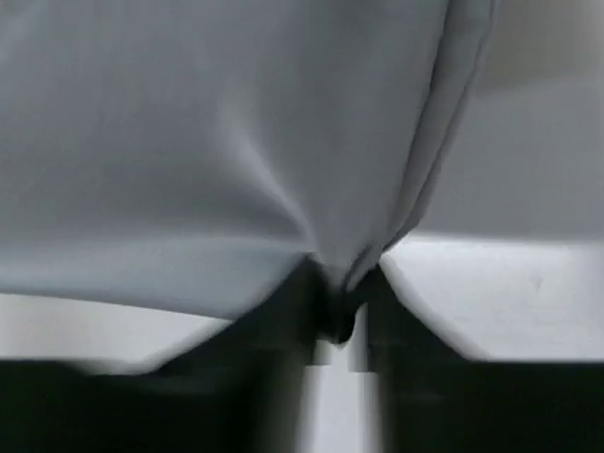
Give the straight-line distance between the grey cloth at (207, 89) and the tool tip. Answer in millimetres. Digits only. 136
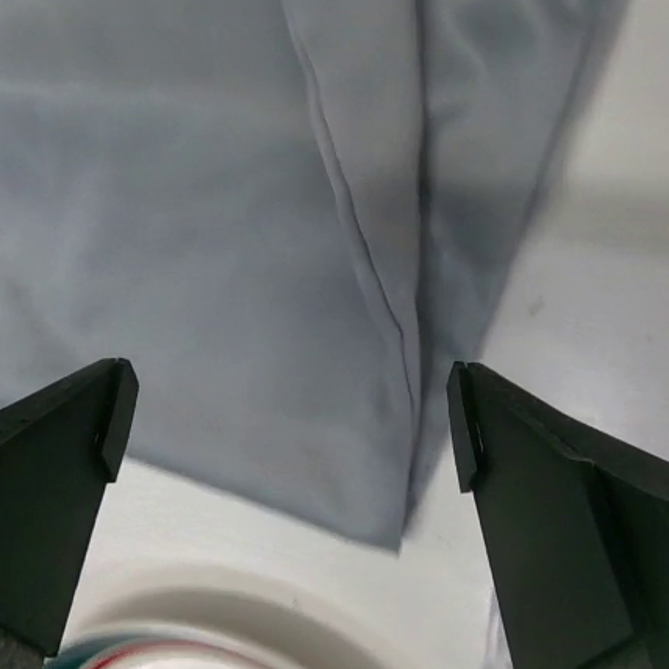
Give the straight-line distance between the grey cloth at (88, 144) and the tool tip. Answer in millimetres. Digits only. 126
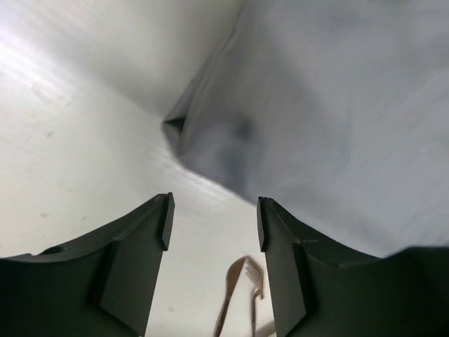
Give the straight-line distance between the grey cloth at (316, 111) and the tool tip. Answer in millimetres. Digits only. 100
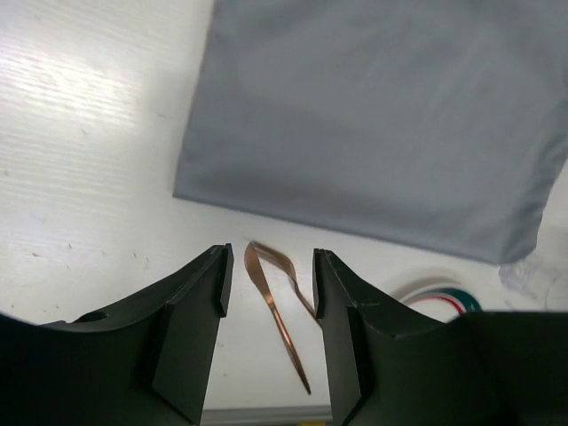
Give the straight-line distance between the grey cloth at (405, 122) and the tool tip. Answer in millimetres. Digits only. 271
